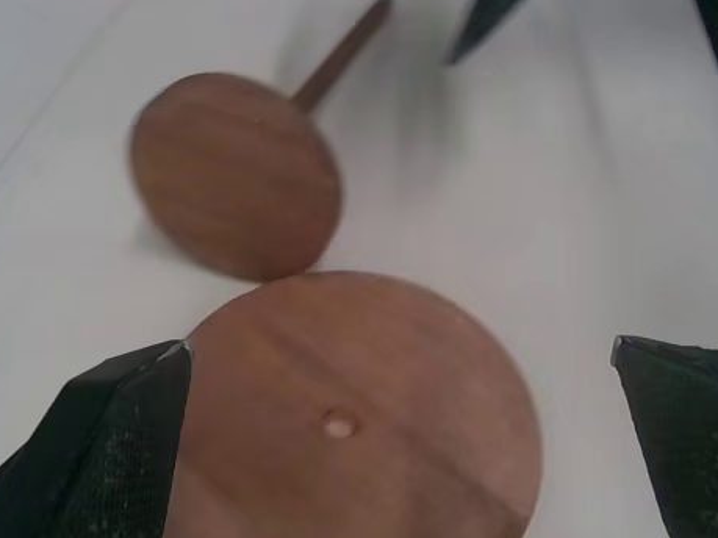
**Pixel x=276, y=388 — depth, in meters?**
about 0.226 m

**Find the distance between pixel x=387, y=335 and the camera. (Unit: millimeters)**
about 242 mm

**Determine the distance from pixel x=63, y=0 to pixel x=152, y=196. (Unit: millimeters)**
about 273 mm

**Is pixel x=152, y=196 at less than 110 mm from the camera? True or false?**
false

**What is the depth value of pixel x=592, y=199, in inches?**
about 12.0 in

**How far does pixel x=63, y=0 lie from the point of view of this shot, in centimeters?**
about 42.7 cm

